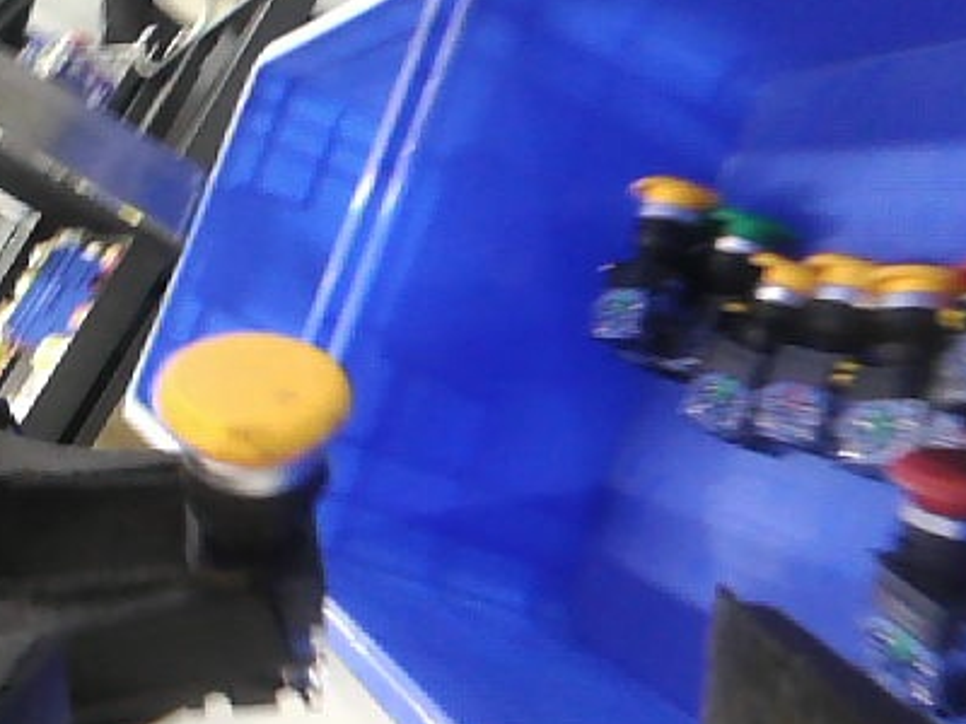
**Which direction on screen, down or up, brings the blue box @ [860, 27] to the red button cap @ [957, 481]?**
Down

**In camera terms, the target is the red button cap @ [957, 481]: what left/right, up/down and forward/back move should the yellow button @ [249, 396] make to get there?**
Right 19.1 cm, then down 2.6 cm, then forward 11.6 cm

**which way does the yellow button need to move to get to the blue box @ [860, 27]? left or right?**
Right

